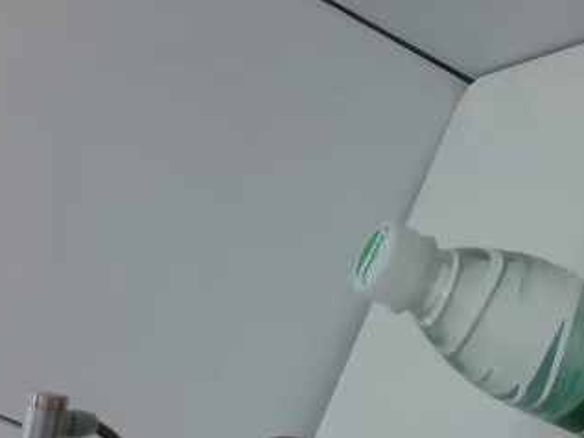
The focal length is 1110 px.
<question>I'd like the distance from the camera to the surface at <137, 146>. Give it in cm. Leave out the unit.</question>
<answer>88</answer>
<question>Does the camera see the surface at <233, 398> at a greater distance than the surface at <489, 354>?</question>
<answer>Yes.</answer>
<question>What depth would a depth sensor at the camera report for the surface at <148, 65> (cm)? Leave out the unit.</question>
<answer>88</answer>
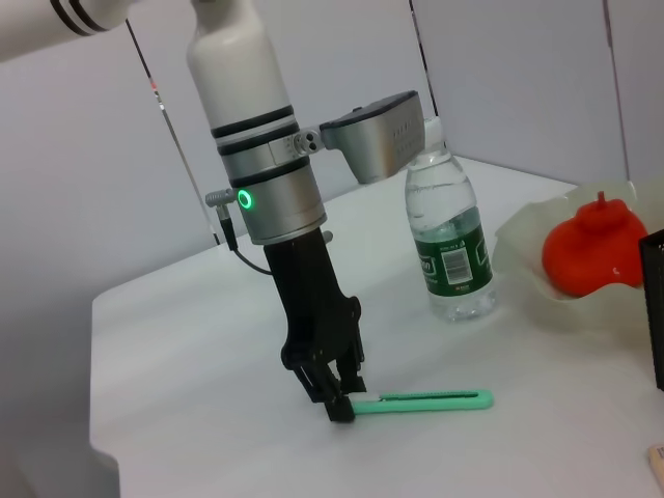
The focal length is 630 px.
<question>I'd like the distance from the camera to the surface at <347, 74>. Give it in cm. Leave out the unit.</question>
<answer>97</answer>
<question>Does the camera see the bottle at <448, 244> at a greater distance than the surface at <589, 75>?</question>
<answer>No.</answer>
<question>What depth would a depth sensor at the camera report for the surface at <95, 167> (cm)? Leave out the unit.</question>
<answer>89</answer>
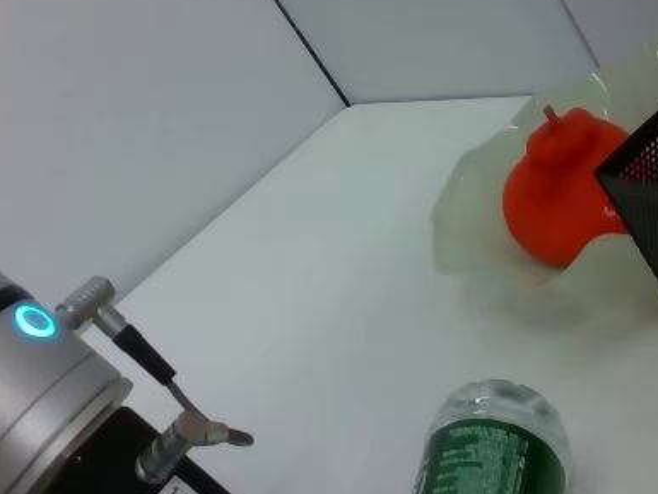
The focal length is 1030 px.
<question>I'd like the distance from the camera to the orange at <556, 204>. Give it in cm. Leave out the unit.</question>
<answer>56</answer>
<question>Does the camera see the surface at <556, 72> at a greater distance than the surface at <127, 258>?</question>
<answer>No.</answer>
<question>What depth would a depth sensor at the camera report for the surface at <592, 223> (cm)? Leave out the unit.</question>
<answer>55</answer>
